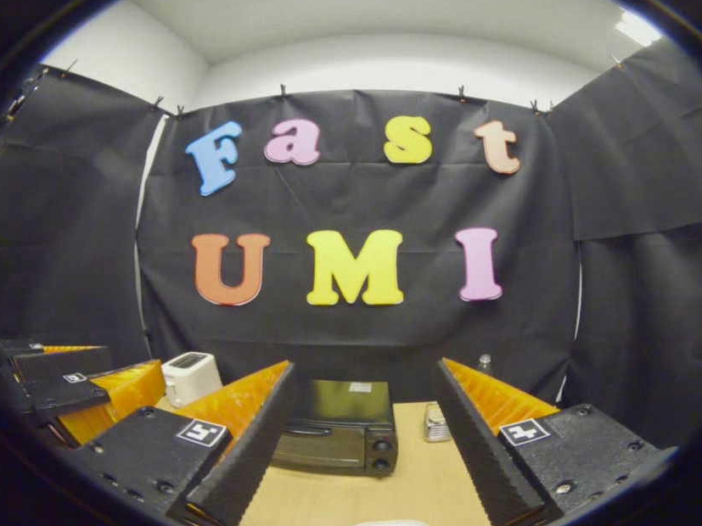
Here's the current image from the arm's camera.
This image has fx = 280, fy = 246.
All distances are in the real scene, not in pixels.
| est. distance the spot at pixel (x=306, y=230) to the spot at pixel (x=145, y=292) | 28.9 inches |
| measured depth of the spot at pixel (x=469, y=344) | 35.9 inches |
| further back: the spot at pixel (x=386, y=435) or the spot at pixel (x=145, y=292) | The spot at pixel (x=145, y=292) |
| dist the spot at pixel (x=508, y=256) to the spot at pixel (x=469, y=344) | 16.2 inches |
| line length the spot at pixel (x=198, y=243) to the spot at pixel (x=342, y=352) | 28.4 inches |
| the spot at pixel (x=508, y=256) depth from viewpoint | 36.2 inches |
